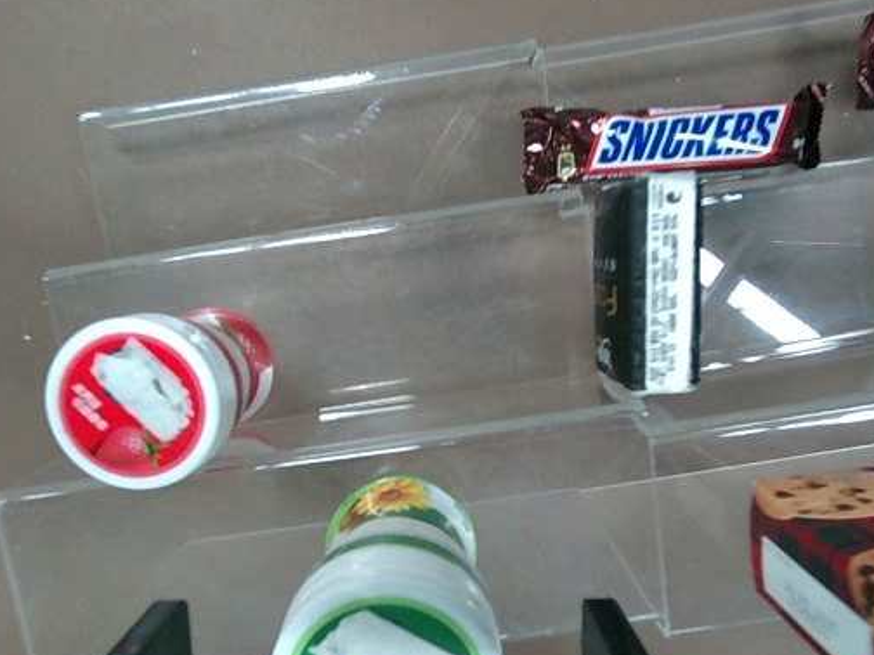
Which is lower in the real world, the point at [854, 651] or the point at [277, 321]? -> point at [277, 321]
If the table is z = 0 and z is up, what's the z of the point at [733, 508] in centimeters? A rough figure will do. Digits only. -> 14
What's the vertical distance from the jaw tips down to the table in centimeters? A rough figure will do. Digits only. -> 22
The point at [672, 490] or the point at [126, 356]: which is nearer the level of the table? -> point at [672, 490]
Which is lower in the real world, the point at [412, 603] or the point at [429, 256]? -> point at [429, 256]
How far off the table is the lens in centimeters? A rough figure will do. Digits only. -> 37
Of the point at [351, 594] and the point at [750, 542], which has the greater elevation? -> point at [351, 594]
